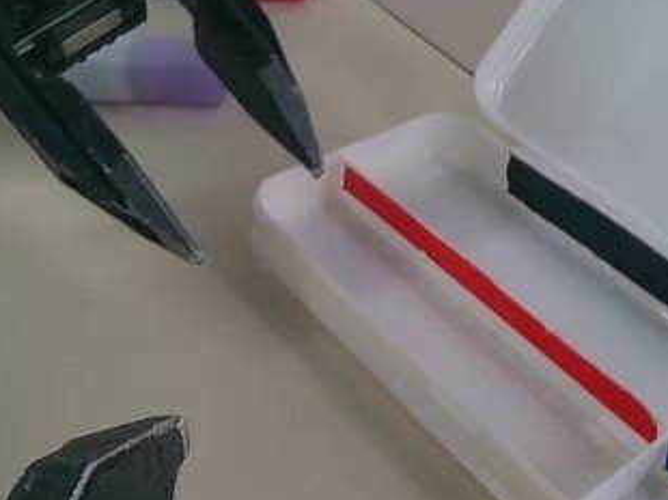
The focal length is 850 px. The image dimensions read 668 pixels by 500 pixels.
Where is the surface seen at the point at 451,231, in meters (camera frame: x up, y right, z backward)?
(0.005, 0.038, -0.268)

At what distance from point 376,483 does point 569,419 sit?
0.055 meters

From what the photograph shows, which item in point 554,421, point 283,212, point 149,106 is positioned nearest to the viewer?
point 554,421

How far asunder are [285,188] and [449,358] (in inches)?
2.85

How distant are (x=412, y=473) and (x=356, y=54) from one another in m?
0.200

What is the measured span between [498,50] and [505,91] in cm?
1.5

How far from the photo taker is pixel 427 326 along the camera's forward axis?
0.235m

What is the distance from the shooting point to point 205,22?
235 mm

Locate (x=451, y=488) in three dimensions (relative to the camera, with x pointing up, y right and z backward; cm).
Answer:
(-5.6, 2.8, -19.6)

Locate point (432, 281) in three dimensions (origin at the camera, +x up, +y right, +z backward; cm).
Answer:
(-0.9, 3.0, -25.0)

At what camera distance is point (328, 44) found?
0.355m

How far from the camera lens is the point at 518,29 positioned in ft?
0.941

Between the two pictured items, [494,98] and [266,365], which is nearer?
[266,365]

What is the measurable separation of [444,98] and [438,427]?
0.161 metres

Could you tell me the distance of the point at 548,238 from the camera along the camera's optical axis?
26.6 cm

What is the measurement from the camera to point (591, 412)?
213 millimetres

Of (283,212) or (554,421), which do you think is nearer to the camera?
(554,421)

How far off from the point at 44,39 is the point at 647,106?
0.170m

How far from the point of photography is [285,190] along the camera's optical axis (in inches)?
10.13

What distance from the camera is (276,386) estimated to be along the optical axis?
0.218 metres

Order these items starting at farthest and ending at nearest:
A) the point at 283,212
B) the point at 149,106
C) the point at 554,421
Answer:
the point at 149,106 → the point at 283,212 → the point at 554,421

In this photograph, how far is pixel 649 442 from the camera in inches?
8.09
